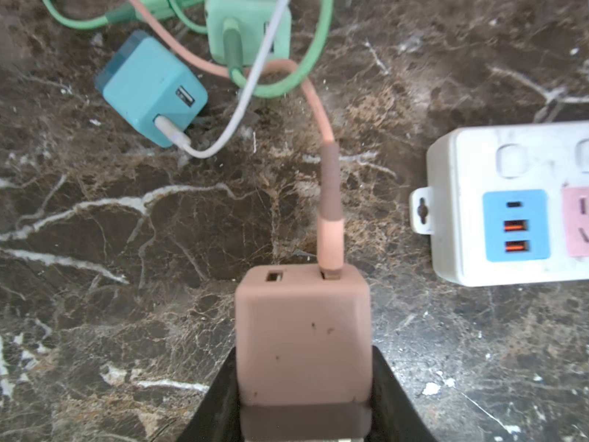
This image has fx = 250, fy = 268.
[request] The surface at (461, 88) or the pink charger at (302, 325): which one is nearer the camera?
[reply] The pink charger at (302, 325).
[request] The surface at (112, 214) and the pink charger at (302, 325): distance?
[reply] Approx. 0.152 meters.
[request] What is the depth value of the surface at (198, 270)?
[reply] Approx. 0.159 meters.
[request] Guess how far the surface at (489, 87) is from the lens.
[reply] Approx. 0.155 meters.
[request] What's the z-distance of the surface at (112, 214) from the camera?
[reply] Approx. 0.161 meters.
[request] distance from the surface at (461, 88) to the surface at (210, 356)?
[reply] Approx. 0.227 meters.
